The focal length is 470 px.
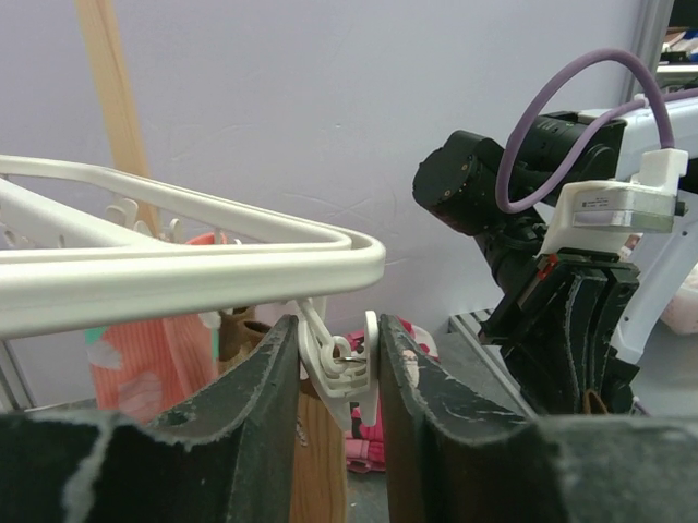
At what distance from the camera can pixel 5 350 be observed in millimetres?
681

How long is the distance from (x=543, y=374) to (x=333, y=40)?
0.499 metres

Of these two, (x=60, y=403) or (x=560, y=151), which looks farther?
(x=60, y=403)

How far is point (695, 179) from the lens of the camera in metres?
0.483

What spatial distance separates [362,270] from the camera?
0.514ft

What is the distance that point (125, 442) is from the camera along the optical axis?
3.4 centimetres

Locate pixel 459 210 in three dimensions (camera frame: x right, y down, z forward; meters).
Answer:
(0.084, -0.038, 0.358)

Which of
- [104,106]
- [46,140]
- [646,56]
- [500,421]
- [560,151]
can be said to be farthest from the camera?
[646,56]

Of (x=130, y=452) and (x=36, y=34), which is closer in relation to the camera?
(x=130, y=452)

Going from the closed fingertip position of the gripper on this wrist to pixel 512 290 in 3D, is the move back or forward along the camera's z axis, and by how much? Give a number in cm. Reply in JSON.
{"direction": "forward", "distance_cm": 19.3}

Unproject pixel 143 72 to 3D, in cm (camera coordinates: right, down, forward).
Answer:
(-25.7, -23.7, 58.5)

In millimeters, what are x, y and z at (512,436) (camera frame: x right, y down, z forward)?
(13, 14, 39)

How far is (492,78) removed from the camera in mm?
703

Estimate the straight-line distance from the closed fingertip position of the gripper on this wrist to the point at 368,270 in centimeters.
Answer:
2.1

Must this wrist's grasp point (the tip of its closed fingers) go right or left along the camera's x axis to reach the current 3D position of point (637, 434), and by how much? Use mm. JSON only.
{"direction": "right", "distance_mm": 23}

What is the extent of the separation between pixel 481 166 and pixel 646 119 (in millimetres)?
163

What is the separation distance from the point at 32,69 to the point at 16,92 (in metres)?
0.034

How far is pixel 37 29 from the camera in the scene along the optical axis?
0.542 meters

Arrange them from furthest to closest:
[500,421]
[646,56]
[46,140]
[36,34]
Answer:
[646,56]
[46,140]
[36,34]
[500,421]

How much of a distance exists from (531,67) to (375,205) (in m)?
0.313

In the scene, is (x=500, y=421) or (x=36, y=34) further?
(x=36, y=34)

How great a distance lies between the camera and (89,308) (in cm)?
10.1

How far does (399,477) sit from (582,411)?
287 millimetres

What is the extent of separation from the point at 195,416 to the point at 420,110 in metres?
0.682

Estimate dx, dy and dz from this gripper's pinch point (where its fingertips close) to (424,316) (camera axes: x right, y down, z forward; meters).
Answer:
(0.140, 0.081, 0.706)

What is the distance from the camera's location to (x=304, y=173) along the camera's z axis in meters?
0.691

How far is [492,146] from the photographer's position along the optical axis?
1.136 ft
